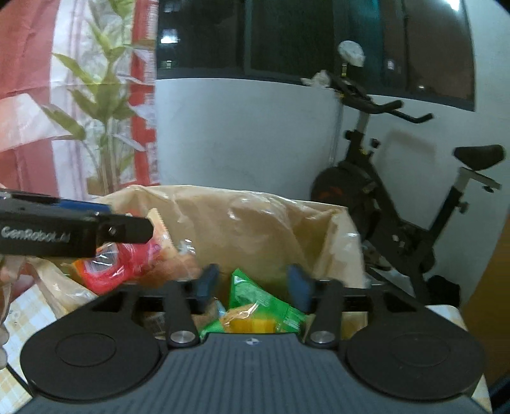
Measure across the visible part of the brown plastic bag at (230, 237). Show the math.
Real span ≈ 12.1 cm
Opposite edges: (223, 279), (240, 190)
Span in the image = √((240 - 223)² + (279 - 190)²) = 91 px
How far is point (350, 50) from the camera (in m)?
1.208
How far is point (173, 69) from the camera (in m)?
1.006
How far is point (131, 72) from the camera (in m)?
0.571
